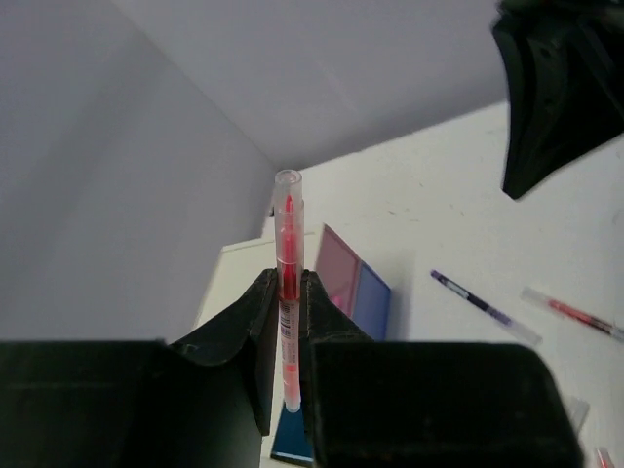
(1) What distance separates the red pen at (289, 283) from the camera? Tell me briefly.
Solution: The red pen at (289, 283) appears at a camera distance of 135 mm.
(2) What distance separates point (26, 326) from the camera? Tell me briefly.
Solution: Point (26, 326) appears at a camera distance of 464 mm.
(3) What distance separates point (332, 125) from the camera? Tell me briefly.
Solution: Point (332, 125) appears at a camera distance of 744 mm.
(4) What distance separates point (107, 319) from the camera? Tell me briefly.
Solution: Point (107, 319) appears at a camera distance of 539 mm.
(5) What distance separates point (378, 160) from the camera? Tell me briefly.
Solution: Point (378, 160) appears at a camera distance of 673 mm.
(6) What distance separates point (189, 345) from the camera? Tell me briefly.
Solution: Point (189, 345) appears at a camera distance of 77 mm.
